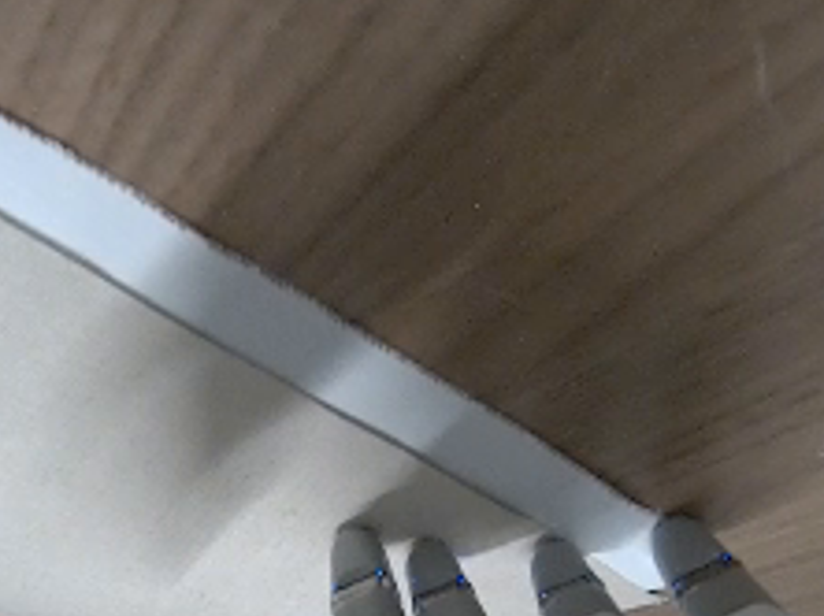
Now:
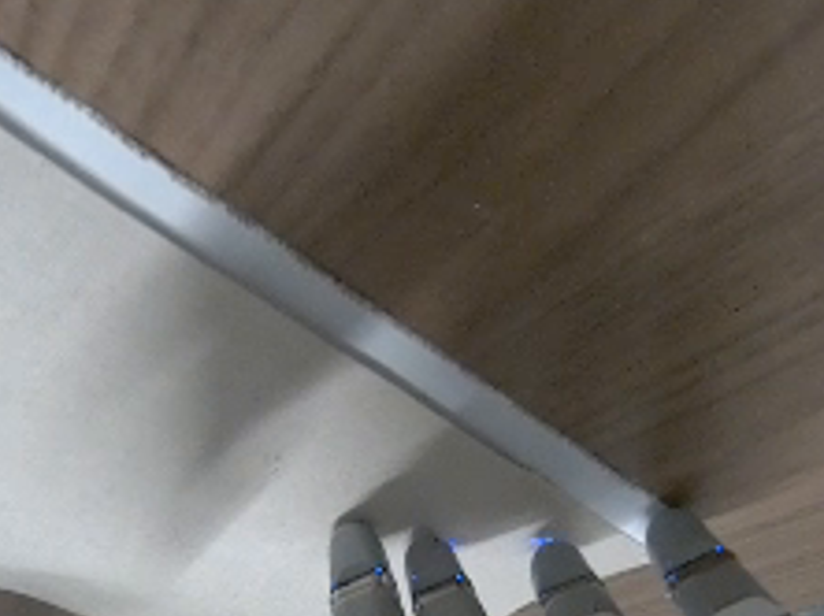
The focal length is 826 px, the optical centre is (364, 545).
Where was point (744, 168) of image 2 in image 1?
[750, 268]
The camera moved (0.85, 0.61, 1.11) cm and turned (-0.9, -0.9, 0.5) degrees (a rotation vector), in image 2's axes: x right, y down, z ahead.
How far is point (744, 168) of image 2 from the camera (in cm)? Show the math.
Same point in image 1: (750, 268)
Lens distortion: small, but non-square pixels can throw off triangulation
Depth ≈ 11.2 cm
